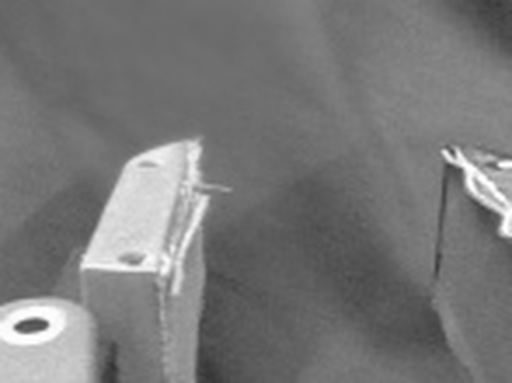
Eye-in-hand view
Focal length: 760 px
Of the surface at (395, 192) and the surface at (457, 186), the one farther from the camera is the surface at (395, 192).
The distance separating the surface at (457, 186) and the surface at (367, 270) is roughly 6.9 centimetres.
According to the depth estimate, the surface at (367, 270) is 16.8 centimetres from the camera.
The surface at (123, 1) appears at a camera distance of 17.7 centimetres.
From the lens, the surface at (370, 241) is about 16.9 centimetres away.
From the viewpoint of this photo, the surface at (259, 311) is 16.3 centimetres away.
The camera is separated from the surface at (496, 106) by 19.4 centimetres.
